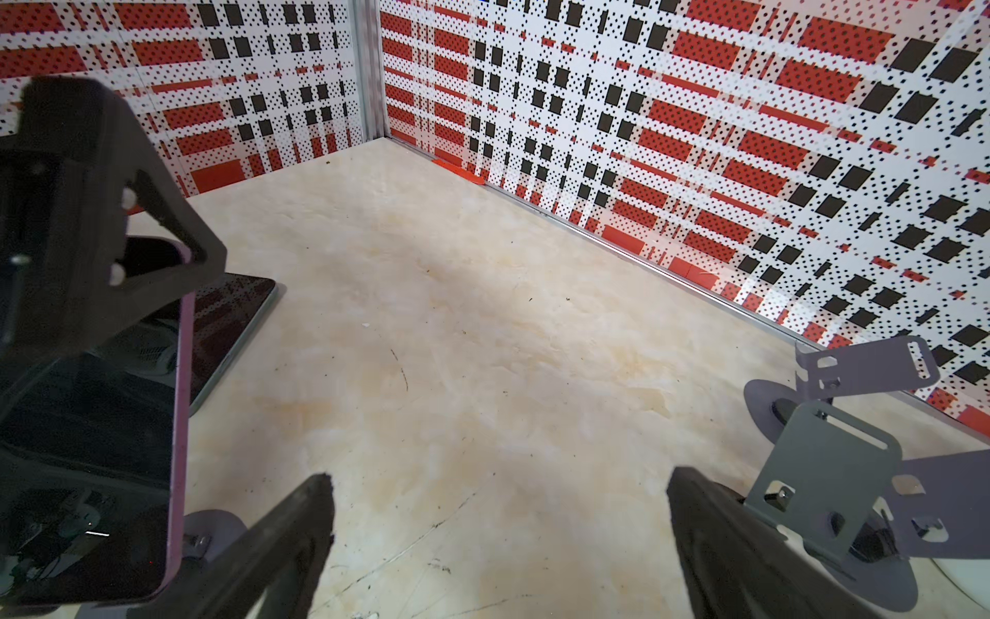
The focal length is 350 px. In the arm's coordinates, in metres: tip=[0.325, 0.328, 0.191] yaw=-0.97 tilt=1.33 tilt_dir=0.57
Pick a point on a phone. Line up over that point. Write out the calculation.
Phone: pixel (94, 411)
Where the gripper would land: below the image
Gap right in the image ~ -0.166 m
Gap up in the image ~ 0.047 m
Image right, in the arm's axes = (cos(yaw), sin(yaw)) = (cos(-0.97), sin(-0.97)) = (0.565, -0.825)
Image up, in the arm's axes = (-sin(yaw), cos(yaw)) = (0.825, 0.565)
Move = gap right * image right + gap up * image up = -0.166 * (0.565, -0.825) + 0.047 * (0.825, 0.565) = (-0.055, 0.164) m
Target = tip + move = (0.325, 0.328) + (-0.055, 0.164) = (0.270, 0.492) m
Distance to move = sqrt((-0.055)**2 + 0.164**2) = 0.173 m
Lined up to begin with (within 0.02 m)? 0.173 >= 0.02, so no
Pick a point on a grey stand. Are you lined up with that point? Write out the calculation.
Grey stand: pixel (211, 527)
Where the gripper would land: below the image
Gap right in the image ~ -0.162 m
Gap up in the image ~ 0.045 m
Image right, in the arm's axes = (cos(yaw), sin(yaw)) = (cos(-0.97), sin(-0.97)) = (0.565, -0.825)
Image up, in the arm's axes = (-sin(yaw), cos(yaw)) = (0.825, 0.565)
Move = gap right * image right + gap up * image up = -0.162 * (0.565, -0.825) + 0.045 * (0.825, 0.565) = (-0.054, 0.159) m
Target = tip + move = (0.325, 0.328) + (-0.054, 0.159) = (0.271, 0.487) m
Distance to move = sqrt((-0.054)**2 + 0.159**2) = 0.168 m
Lined up (within 0.02 m)? 0.168 >= 0.02, so no
